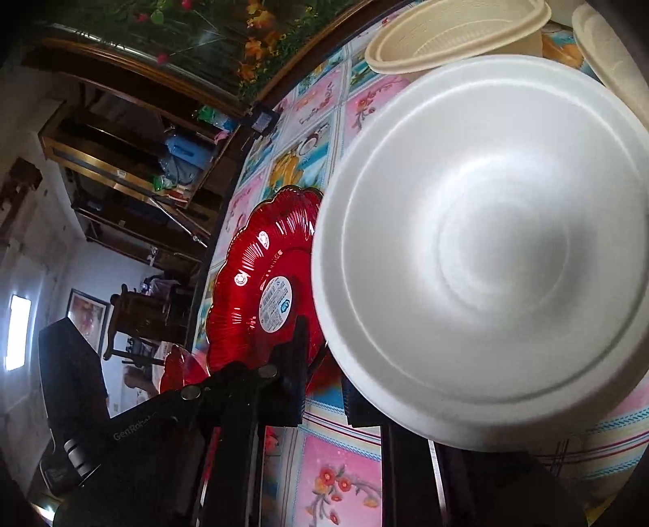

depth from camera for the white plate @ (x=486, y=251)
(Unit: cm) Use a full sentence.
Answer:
Along the camera's viewing axis, the white plate @ (x=486, y=251) is 8.5 cm out.
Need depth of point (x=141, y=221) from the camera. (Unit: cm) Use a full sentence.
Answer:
Along the camera's viewing axis, point (x=141, y=221) is 287.9 cm out.
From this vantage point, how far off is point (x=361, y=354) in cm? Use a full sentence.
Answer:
Point (x=361, y=354) has a depth from the camera of 7.2 cm.
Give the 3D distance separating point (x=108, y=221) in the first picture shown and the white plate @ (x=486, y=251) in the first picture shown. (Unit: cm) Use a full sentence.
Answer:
In the real scene, point (x=108, y=221) in the first picture shown and the white plate @ (x=486, y=251) in the first picture shown are separated by 391.0 cm, point to point.
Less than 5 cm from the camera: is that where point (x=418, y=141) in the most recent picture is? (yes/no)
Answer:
no
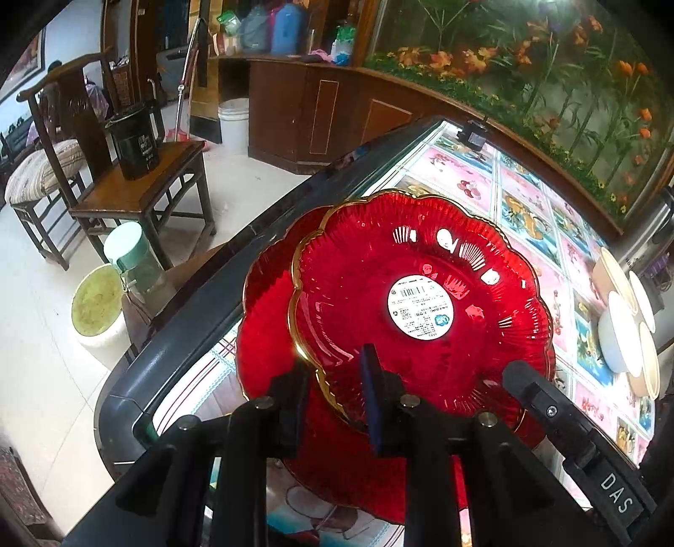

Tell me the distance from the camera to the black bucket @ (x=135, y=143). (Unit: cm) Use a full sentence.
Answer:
Along the camera's viewing axis, the black bucket @ (x=135, y=143) is 51.1 cm out.
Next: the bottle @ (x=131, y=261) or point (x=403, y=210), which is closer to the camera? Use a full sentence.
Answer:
From the camera's viewpoint, the closer of the bottle @ (x=131, y=261) and point (x=403, y=210) is point (x=403, y=210).
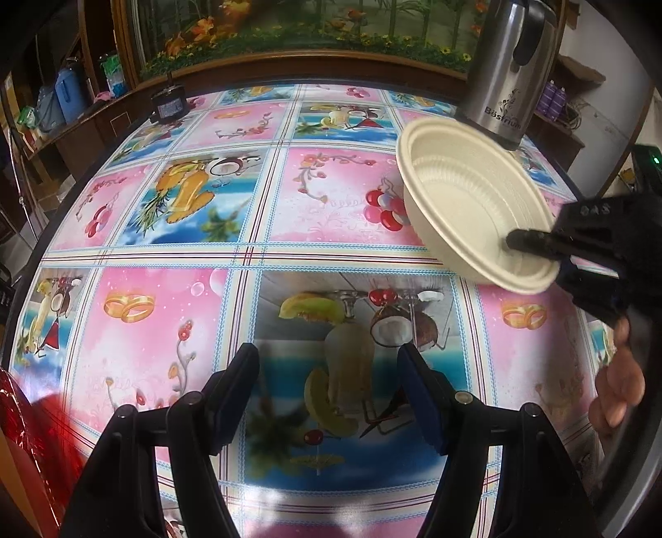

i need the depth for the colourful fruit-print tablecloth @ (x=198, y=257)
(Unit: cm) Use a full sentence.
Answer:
From the lens, the colourful fruit-print tablecloth @ (x=198, y=257) is about 15.6 cm away.
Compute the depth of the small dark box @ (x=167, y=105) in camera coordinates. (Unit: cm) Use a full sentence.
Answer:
Relative to the camera, the small dark box @ (x=167, y=105) sits at a depth of 26.2 cm.
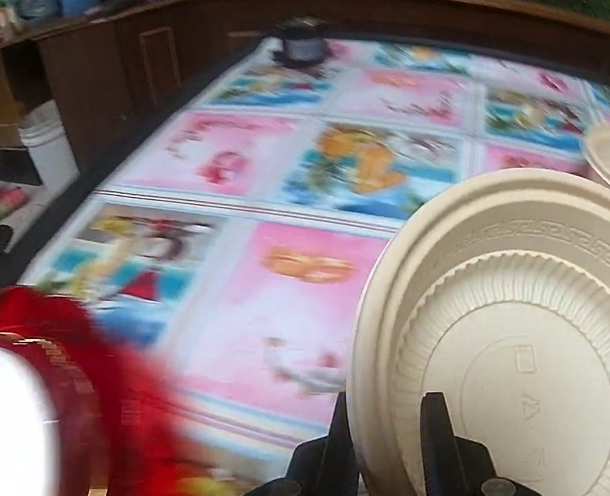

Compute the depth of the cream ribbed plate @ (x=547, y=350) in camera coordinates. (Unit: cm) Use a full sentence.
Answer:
The camera is separated from the cream ribbed plate @ (x=547, y=350) by 13.8 cm.
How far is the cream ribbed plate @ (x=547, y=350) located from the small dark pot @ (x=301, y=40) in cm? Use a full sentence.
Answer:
A string stretched from the cream ribbed plate @ (x=547, y=350) to the small dark pot @ (x=301, y=40) would measure 44.2 cm.
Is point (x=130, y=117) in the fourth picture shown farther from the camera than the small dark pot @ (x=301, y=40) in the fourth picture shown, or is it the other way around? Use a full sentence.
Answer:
In terms of distance to the camera, between point (x=130, y=117) in the fourth picture shown and the small dark pot @ (x=301, y=40) in the fourth picture shown the larger belongs to point (x=130, y=117) in the fourth picture shown.
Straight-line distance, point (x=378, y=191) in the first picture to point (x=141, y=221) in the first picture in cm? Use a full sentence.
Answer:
The Euclidean distance from point (x=378, y=191) in the first picture to point (x=141, y=221) in the first picture measures 385.9 cm.
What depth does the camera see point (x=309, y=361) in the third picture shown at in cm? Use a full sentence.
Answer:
The z-distance from the camera to point (x=309, y=361) in the third picture shown is 12.6 cm.
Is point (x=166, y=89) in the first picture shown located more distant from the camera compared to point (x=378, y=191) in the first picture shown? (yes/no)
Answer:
yes
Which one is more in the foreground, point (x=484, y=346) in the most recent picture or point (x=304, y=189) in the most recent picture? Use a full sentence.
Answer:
Between point (x=484, y=346) in the most recent picture and point (x=304, y=189) in the most recent picture, the one that comes first in depth is point (x=484, y=346) in the most recent picture.
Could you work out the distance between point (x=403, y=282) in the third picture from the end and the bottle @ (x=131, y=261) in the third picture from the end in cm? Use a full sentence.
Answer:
The 3D distance between point (x=403, y=282) in the third picture from the end and the bottle @ (x=131, y=261) in the third picture from the end comes to 30.0 cm.
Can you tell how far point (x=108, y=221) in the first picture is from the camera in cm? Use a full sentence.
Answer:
In camera coordinates, point (x=108, y=221) in the first picture has a depth of 248.8 cm.
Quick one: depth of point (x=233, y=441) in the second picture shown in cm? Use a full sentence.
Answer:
By my estimate, point (x=233, y=441) in the second picture shown is 5.8 cm from the camera.
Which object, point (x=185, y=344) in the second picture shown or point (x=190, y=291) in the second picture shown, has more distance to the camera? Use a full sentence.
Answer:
Given point (x=185, y=344) in the second picture shown and point (x=190, y=291) in the second picture shown, the farther one from the lens is point (x=190, y=291) in the second picture shown.
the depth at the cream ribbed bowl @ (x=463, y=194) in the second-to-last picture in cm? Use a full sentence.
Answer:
Relative to the camera, the cream ribbed bowl @ (x=463, y=194) in the second-to-last picture sits at a depth of 16.2 cm.
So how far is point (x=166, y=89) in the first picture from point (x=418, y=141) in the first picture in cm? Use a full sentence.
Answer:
Going straight from point (x=166, y=89) in the first picture to point (x=418, y=141) in the first picture covers 167.5 cm.
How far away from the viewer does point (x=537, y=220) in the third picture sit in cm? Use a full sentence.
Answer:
The picture puts point (x=537, y=220) in the third picture at a depth of 13.8 cm.
